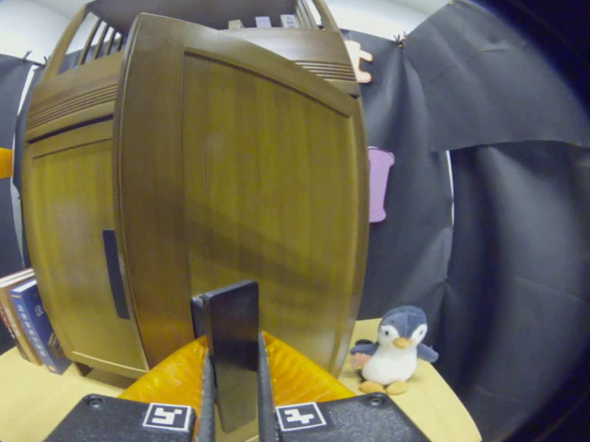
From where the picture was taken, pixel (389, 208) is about 90 centimetres away.
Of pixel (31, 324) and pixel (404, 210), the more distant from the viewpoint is pixel (404, 210).
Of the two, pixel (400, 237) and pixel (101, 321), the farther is pixel (400, 237).
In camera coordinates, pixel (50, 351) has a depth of 28 centimetres.
